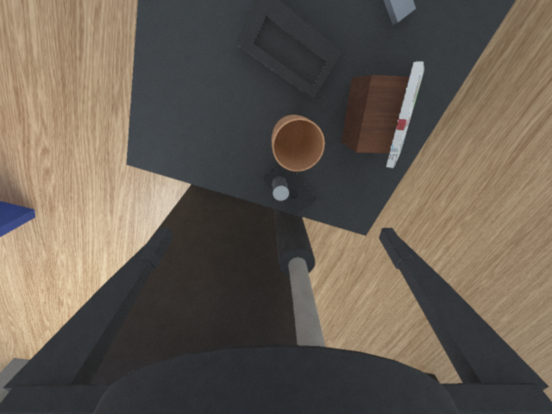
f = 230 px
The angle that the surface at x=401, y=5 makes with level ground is 0 degrees.
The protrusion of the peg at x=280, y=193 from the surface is 2.0 in.
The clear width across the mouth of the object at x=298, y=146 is 2.8 in.
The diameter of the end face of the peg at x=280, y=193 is 1.2 in.
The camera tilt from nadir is 27 degrees.
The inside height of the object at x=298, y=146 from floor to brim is 4.5 in.
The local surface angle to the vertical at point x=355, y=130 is 0 degrees.
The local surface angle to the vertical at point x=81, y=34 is 90 degrees.
